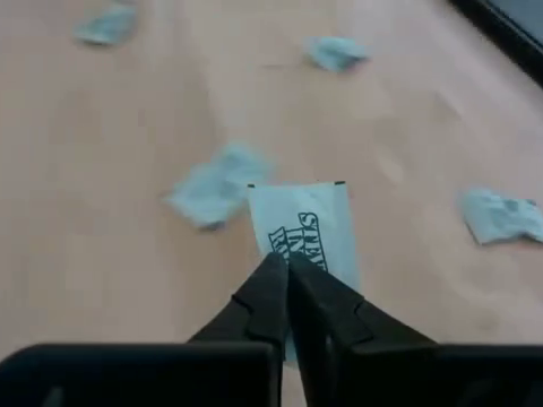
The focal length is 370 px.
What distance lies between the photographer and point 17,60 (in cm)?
23.2

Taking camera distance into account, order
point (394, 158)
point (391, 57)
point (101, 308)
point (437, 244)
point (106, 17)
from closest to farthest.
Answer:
point (101, 308) < point (437, 244) < point (394, 158) < point (106, 17) < point (391, 57)

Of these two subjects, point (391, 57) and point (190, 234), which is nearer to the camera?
point (190, 234)

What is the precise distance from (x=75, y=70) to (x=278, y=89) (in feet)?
0.460

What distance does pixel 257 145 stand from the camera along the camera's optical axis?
9.06 inches

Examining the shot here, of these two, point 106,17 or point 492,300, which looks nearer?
point 492,300

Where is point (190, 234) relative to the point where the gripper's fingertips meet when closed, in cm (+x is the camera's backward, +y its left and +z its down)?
(-7.4, 4.4, -0.4)

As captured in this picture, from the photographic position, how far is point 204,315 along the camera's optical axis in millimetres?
161

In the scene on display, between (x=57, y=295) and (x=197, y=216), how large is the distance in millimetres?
74

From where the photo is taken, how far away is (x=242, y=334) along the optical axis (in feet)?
0.199

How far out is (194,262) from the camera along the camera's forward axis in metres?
0.175

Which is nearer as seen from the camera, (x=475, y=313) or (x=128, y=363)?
(x=128, y=363)

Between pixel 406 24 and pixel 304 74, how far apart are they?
0.158m

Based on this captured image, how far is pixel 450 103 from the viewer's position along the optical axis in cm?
30.3

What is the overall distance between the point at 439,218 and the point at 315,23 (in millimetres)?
215

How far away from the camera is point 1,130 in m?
0.197

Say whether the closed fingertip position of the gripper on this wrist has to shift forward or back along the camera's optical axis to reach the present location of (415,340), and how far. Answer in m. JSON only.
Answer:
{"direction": "back", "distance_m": 0.050}

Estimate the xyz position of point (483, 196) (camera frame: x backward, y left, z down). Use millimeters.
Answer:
(-234, -130, -4)

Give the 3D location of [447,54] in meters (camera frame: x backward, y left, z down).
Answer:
(-0.352, -0.163, -0.138)

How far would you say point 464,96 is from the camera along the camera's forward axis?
31.3cm

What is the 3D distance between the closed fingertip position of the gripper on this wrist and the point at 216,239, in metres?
0.082

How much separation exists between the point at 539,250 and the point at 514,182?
0.054 meters

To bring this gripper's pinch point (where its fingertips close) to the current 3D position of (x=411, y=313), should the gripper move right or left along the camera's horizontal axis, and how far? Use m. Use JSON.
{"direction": "right", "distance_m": 0.065}

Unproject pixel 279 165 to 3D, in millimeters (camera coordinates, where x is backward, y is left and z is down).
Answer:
(-224, -5, -23)

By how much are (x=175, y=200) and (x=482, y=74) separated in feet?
1.001

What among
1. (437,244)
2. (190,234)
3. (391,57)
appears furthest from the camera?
(391,57)

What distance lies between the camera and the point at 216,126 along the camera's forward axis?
0.765 feet
